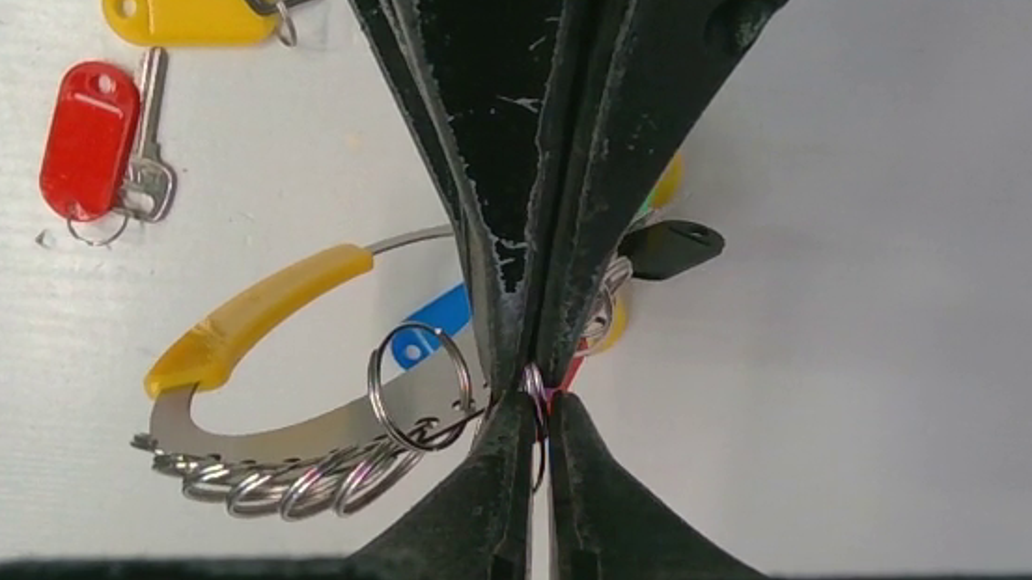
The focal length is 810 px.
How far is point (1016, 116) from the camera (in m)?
0.279
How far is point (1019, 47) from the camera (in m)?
0.271
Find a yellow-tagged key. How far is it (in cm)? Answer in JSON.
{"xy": [172, 6], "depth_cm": 23.1}
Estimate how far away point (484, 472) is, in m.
0.105
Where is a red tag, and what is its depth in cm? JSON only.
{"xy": [90, 129], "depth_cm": 23.8}
